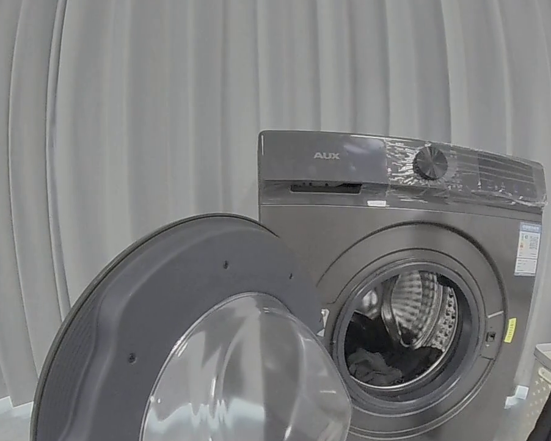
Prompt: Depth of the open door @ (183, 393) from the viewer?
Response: 24.0 cm

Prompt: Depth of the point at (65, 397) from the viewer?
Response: 18.5 cm

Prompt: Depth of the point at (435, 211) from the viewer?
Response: 56.2 cm

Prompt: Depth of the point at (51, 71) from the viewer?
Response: 90.4 cm

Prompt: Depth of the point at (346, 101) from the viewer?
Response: 108.1 cm

